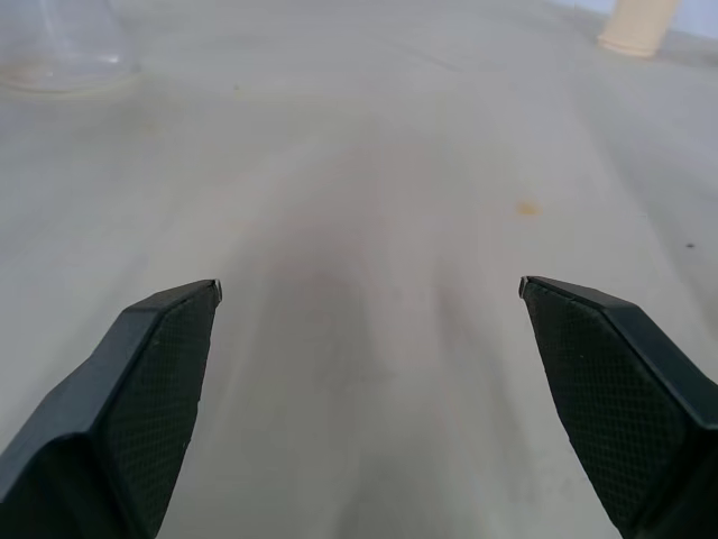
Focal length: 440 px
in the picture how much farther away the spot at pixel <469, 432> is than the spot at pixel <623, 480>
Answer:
about 2.5in
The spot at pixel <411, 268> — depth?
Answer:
about 7.4in
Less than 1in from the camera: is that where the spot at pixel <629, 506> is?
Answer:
no
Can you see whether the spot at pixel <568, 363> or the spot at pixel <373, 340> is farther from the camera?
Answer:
the spot at pixel <373, 340>
